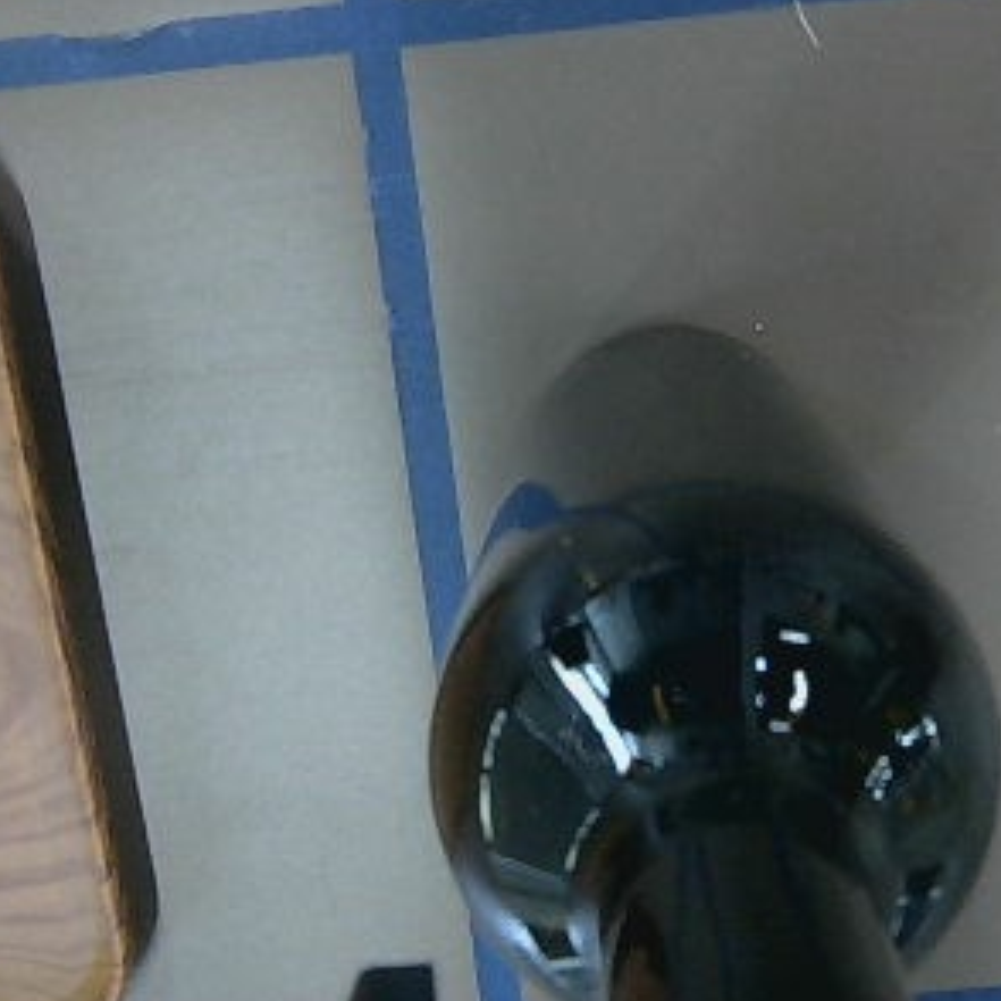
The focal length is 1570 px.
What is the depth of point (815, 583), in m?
0.19
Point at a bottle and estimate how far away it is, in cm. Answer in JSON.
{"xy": [720, 764], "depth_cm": 17.1}
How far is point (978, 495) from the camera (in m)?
0.35
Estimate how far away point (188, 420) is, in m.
0.34
